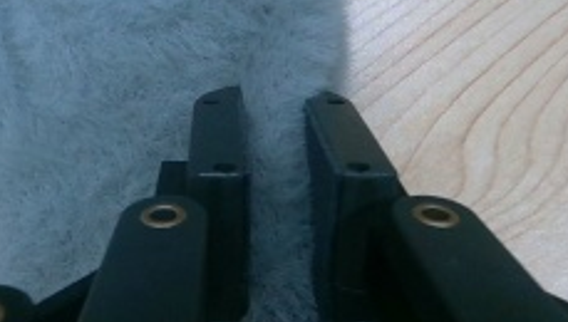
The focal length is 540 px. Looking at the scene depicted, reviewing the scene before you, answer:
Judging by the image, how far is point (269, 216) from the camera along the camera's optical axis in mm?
105

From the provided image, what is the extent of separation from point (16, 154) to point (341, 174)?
0.234 feet

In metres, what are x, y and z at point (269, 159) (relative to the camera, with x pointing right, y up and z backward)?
(-0.003, 0.000, -0.110)

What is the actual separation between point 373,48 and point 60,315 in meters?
0.10

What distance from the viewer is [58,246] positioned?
0.10 m

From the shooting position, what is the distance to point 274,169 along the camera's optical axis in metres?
0.11

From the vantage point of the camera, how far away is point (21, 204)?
10.6 cm

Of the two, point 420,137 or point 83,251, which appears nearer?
point 83,251

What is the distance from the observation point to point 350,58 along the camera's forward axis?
0.450 ft

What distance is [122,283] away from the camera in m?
0.06

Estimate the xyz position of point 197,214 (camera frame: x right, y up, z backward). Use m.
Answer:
(-0.012, -0.007, -0.075)

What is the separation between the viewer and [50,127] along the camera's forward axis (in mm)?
114

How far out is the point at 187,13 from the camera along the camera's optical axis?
0.421 ft

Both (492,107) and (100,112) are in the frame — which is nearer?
(100,112)

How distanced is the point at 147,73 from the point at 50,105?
0.02 metres

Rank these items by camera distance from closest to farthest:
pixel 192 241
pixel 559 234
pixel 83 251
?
pixel 192 241 < pixel 83 251 < pixel 559 234

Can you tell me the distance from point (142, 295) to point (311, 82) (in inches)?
2.86

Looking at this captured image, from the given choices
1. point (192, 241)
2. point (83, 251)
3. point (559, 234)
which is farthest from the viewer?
point (559, 234)

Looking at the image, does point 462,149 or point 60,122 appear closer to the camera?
point 60,122

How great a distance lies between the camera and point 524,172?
0.442 ft

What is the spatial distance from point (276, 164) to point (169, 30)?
0.04 meters

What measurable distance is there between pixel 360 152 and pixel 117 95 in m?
0.06

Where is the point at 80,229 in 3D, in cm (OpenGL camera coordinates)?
(-4.0, -1.3, -10.3)
